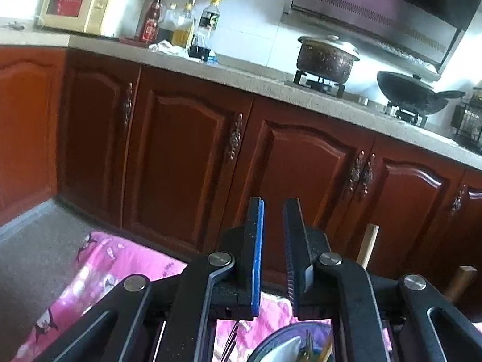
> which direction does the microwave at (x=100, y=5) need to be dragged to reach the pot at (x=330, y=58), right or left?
Right.
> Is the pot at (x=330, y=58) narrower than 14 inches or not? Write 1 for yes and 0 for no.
1
